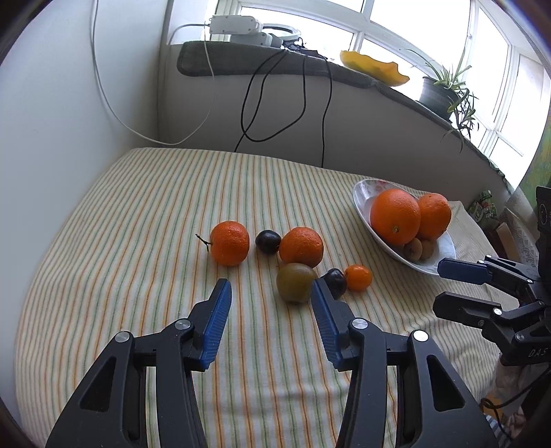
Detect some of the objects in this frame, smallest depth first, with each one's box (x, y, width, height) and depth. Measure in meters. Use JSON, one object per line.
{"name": "green-brown round fruit", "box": [277, 263, 41, 40], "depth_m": 0.152}
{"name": "dark purple round fruit", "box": [322, 268, 25, 31], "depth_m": 0.163}
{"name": "dark purple round fruit", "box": [255, 230, 26, 25], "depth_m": 0.187}
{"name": "green-brown round fruit", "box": [404, 238, 19, 24], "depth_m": 0.209}
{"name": "brown kiwi fruit", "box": [419, 240, 17, 21], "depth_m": 0.212}
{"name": "white bowl", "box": [353, 179, 103, 97], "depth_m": 0.273}
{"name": "yellow fruit tray", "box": [340, 51, 70, 36], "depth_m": 0.328}

